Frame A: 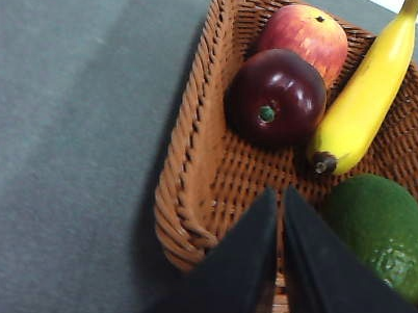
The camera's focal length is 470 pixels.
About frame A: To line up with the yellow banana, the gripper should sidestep right.
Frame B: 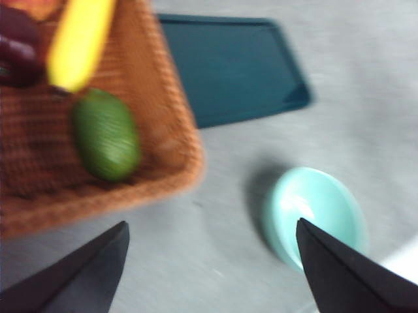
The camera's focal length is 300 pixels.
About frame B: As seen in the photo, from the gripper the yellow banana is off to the left.
